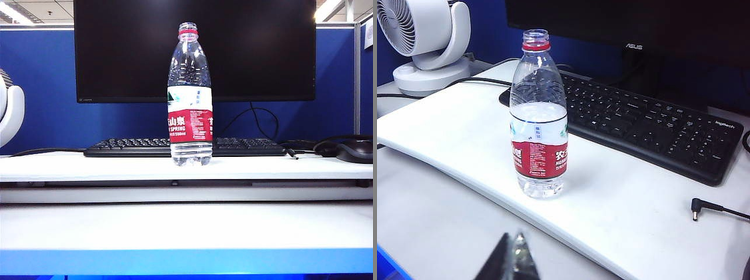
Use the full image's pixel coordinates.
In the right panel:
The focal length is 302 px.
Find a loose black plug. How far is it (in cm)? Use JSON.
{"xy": [698, 206], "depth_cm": 38.6}
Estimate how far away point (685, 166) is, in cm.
45.0
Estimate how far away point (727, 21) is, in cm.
43.6
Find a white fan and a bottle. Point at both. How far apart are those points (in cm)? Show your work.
White fan: pixel (424, 26), depth ≈ 71.9 cm
Bottle: pixel (538, 116), depth ≈ 35.9 cm
Offset in the image plane ≈ 34.6 cm
Depth offset = 71.9 − 35.9 = 36.0 cm
Distance = √(offset in the image plane² + depth offset²) = √(34.6² + 36.0²) = 49.9 cm
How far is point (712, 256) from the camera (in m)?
0.34
